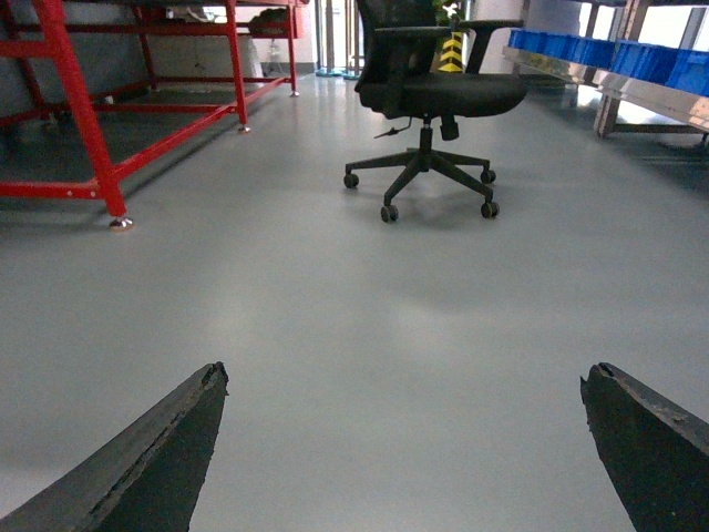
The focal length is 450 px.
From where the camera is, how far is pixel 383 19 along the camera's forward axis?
1.49m

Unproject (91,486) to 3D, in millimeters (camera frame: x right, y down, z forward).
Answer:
(-41, 32, 67)

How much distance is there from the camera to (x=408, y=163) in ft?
5.59

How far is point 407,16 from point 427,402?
1381mm

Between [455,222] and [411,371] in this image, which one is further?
[455,222]

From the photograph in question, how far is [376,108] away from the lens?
5.076 feet

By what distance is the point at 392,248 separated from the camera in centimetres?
140.1

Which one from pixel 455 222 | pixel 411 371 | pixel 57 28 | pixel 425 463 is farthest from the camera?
pixel 455 222

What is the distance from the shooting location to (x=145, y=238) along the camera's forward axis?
1451mm

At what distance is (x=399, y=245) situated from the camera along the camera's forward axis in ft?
4.65

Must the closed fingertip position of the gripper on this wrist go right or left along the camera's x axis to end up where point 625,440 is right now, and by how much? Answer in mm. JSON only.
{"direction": "right", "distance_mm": 41}

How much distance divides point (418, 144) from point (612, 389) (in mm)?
2496

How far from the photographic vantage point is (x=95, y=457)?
0.241 feet

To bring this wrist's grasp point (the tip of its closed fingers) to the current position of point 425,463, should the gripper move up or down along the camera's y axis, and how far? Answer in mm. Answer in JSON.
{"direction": "down", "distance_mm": 295}

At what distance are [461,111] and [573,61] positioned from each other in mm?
1846

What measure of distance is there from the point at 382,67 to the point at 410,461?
1283 millimetres

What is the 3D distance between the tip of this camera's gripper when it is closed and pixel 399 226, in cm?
145.9

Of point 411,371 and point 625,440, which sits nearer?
point 625,440

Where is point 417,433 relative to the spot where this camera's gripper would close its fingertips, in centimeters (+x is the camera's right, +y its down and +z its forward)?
(8.9, 26.3, 69.4)

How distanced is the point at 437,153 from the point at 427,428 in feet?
3.96

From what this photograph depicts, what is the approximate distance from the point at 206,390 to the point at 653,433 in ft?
0.28

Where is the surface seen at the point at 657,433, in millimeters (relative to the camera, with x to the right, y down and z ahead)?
(51, 27, 76)

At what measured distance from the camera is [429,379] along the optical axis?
0.91 metres

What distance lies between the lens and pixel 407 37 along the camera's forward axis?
4.309 feet

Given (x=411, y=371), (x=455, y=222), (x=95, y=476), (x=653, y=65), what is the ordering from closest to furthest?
(x=95, y=476)
(x=411, y=371)
(x=455, y=222)
(x=653, y=65)

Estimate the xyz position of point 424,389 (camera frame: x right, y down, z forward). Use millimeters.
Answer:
(124, 229, 885)

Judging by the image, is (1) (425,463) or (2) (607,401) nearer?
(2) (607,401)
